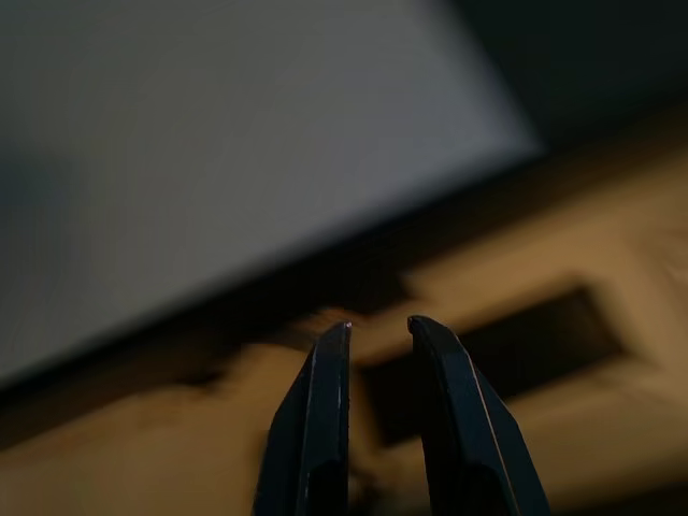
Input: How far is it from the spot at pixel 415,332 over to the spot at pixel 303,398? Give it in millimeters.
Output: The distance is about 32 mm.
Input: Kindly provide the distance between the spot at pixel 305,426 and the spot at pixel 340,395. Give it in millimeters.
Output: My estimate is 9 mm.
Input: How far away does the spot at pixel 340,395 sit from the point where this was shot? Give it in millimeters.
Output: I'd estimate 80 mm.
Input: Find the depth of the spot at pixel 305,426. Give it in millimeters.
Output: Looks like 74 mm.
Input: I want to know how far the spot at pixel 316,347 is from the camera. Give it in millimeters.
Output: Looks like 91 mm.
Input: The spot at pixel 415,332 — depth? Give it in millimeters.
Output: Around 99 mm.
